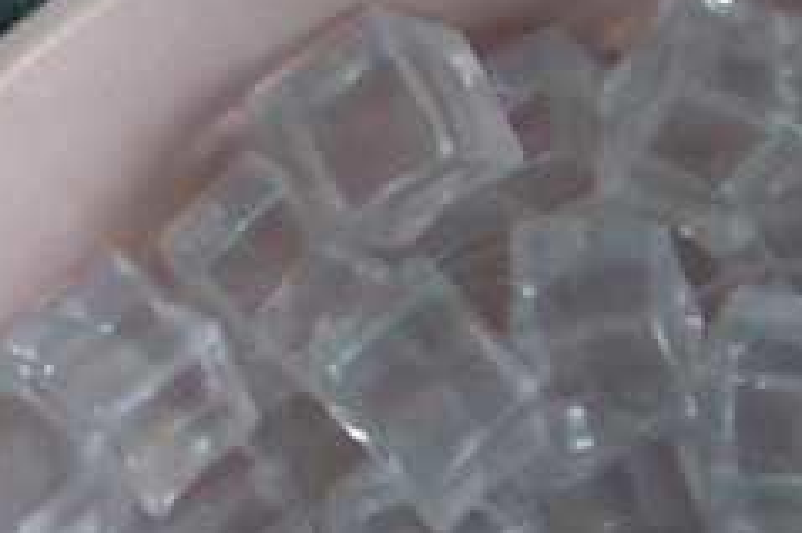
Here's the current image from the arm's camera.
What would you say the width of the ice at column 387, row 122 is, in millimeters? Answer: Around 27 mm, I'd say.
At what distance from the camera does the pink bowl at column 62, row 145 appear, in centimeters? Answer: 17.7 cm from the camera.
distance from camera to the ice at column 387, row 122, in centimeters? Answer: Around 18.8 cm.
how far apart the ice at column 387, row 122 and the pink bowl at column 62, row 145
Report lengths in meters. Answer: My estimate is 0.040 m.
